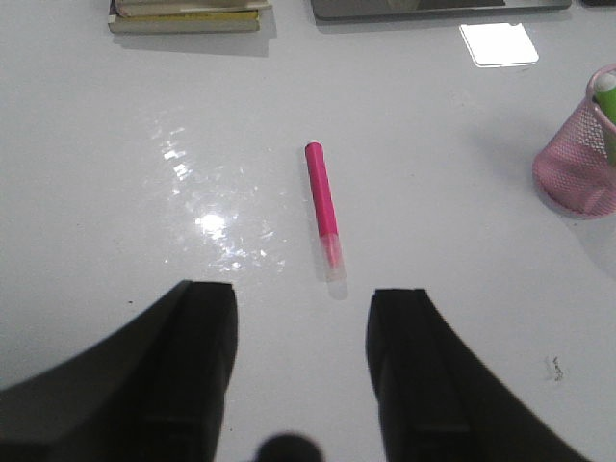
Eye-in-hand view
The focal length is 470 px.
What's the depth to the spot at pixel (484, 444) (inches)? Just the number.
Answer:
2.7
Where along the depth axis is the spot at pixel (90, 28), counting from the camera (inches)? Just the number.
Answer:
19.7
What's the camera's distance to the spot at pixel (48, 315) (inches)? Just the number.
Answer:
13.5
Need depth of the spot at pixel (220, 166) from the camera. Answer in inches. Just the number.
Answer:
16.5
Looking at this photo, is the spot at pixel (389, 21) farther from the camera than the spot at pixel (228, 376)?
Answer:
Yes
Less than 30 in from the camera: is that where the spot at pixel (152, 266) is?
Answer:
Yes
